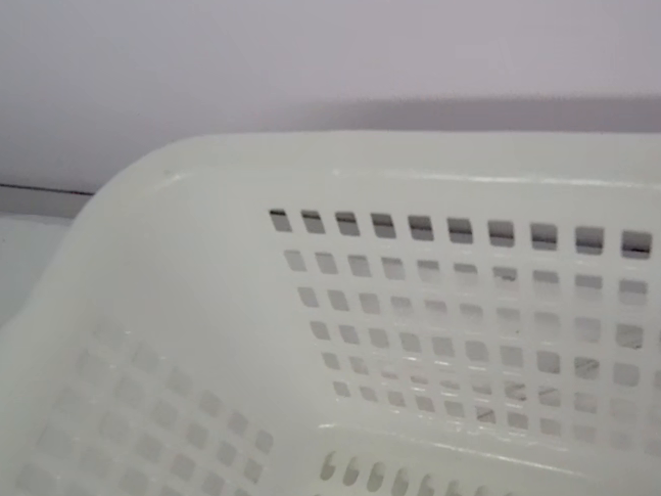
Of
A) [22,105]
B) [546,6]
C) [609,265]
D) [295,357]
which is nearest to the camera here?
[609,265]

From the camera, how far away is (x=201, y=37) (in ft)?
0.917

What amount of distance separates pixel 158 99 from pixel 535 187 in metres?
0.207

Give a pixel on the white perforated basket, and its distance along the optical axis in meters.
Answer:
[469,166], 0.166 meters

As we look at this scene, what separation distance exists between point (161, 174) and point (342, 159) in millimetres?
54

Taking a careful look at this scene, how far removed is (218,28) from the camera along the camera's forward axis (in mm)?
272

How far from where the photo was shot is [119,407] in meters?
0.195

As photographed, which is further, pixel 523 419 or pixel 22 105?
pixel 22 105

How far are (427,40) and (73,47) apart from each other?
0.531ft

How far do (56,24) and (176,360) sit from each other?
16.6cm

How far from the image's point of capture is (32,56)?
0.335 metres

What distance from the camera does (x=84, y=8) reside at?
0.295 meters

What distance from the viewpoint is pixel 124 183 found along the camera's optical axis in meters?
0.205

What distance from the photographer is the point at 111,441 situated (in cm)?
19.3

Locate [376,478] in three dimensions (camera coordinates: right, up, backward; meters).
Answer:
(0.016, -0.077, -0.236)

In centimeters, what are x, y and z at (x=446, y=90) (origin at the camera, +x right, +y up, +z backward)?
(4.1, 4.9, -25.0)

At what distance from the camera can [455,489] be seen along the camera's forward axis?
0.729ft

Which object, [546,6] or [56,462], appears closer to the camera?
[56,462]
